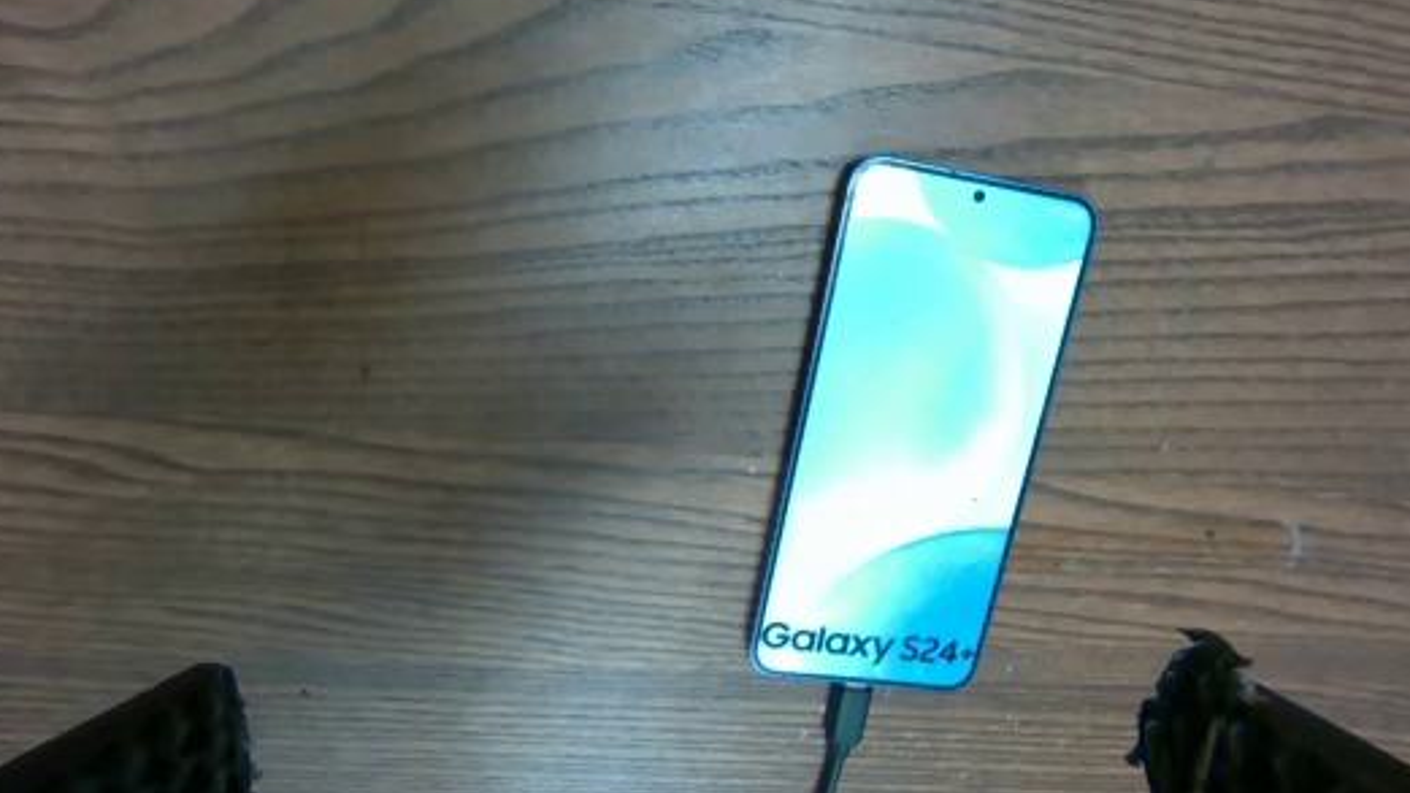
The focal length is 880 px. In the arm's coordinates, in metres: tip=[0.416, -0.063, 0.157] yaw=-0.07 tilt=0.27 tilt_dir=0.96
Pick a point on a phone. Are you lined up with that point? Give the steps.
Phone: pixel (959, 250)
Where the gripper would land: (591, 396)
Offset right in the picture ≈ 0.103 m
Offset up in the picture ≈ 0.042 m
Picture right, in the arm's axes = (cos(yaw), sin(yaw)) = (cos(-0.07), sin(-0.07)) = (0.998, -0.070)
Picture up, in the arm's axes = (-sin(yaw), cos(yaw)) = (0.070, 0.998)
Move = offset right × picture right + offset up × picture up = 0.103 × (0.998, -0.070) + 0.042 × (0.070, 0.998) = (0.106, 0.035) m
Target = tip + move = (0.416, -0.063) + (0.106, 0.035) = (0.522, -0.028) m
Length of the move = √(0.106² + 0.035²) = 0.112 m
Lined up (within 0.02 m)? 0.112 ≥ 0.02, so no
